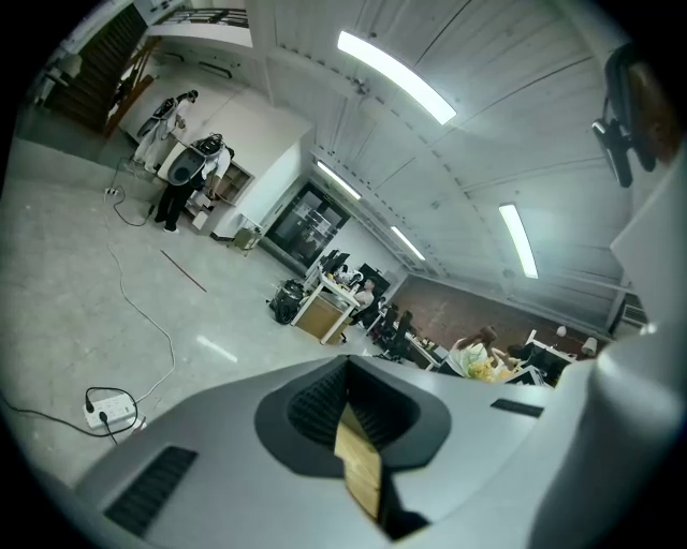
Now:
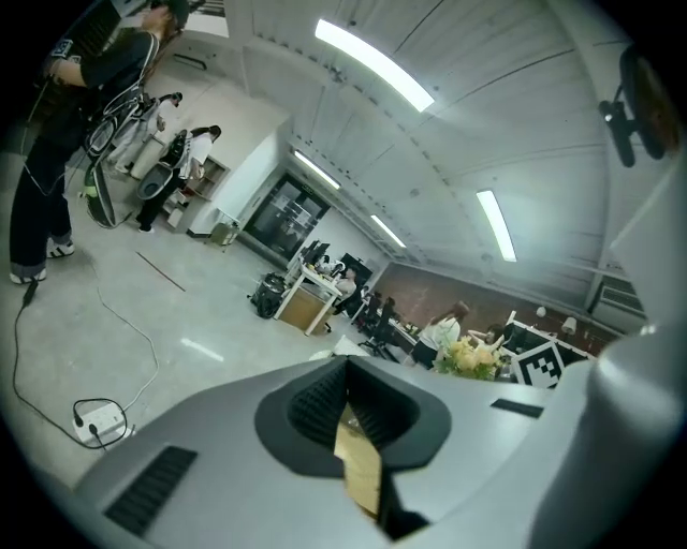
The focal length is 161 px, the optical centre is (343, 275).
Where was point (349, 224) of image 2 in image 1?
[369, 235]
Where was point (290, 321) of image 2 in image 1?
[306, 328]
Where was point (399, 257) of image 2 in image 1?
[418, 270]
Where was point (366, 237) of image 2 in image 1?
[385, 248]
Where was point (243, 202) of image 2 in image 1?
[266, 208]
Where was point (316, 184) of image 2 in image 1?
[337, 195]
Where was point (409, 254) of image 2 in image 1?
[428, 267]
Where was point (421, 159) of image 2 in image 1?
[443, 171]
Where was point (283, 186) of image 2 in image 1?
[305, 195]
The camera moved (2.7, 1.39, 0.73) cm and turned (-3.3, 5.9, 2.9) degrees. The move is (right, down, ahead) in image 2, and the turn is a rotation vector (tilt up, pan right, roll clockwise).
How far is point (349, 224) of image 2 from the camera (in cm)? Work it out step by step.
In image 1: (369, 235)
Lens distortion: small
Without the rotation = (369, 235) rotated by (3.3, -5.9, -2.9) degrees = (350, 225)
Disparity in x = 350 − 349 = 1 px, too small to triangulate
Depth by eye ≈ 462.7 cm
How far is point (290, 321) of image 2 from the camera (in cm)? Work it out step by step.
In image 1: (306, 328)
Lens distortion: small
Without the rotation = (306, 328) rotated by (3.3, -5.9, -2.9) degrees = (291, 321)
Disparity in x = 291 − 290 = 1 px, too small to triangulate
Depth by eye ≈ 203.6 cm
